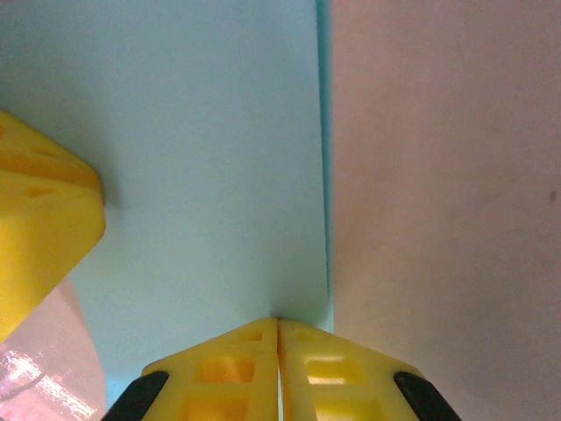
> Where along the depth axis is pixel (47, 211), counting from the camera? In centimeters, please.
7.6
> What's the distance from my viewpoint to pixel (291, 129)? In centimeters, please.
6.6
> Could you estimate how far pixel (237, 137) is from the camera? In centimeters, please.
7.1
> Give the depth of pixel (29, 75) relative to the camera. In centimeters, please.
8.7
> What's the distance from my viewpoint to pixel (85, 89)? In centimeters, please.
8.2
